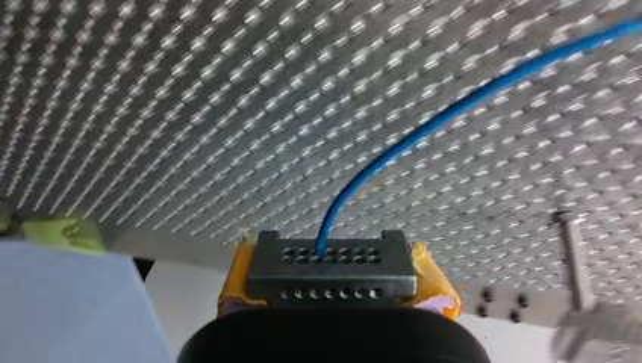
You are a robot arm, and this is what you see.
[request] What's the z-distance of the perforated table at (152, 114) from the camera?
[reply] 0.333 meters
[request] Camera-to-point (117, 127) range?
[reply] 0.353 meters
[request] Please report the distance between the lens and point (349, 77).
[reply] 0.270 meters
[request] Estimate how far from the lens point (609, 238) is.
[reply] 0.320 meters
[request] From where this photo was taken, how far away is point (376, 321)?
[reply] 0.081 meters
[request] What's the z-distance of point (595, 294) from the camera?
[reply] 0.372 meters
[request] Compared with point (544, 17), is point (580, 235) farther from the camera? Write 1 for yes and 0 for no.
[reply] 1
